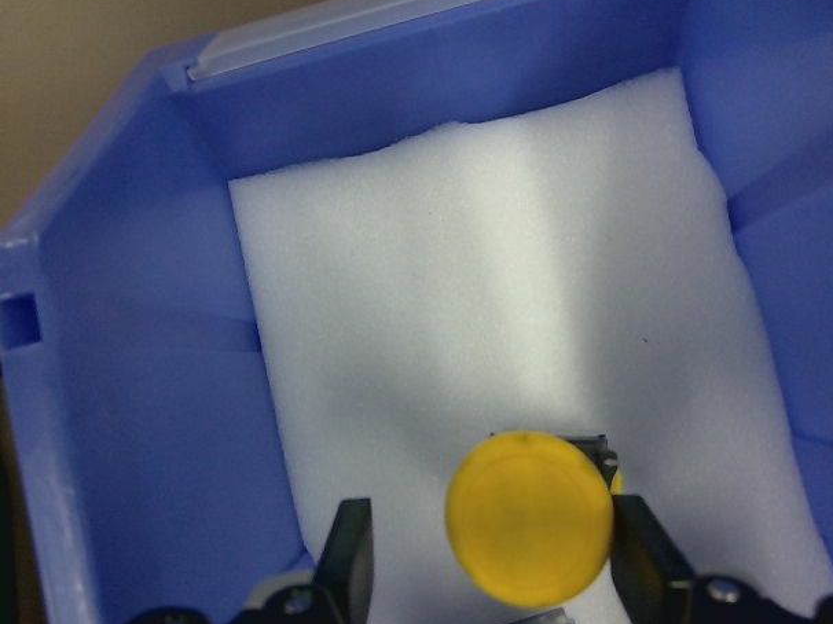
(1) Distance and direction, both horizontal and vertical, from the gripper's aim to the blue bin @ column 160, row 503 (cm)? Use signs: + is left and down.
Solution: (+7.7, -1.2)
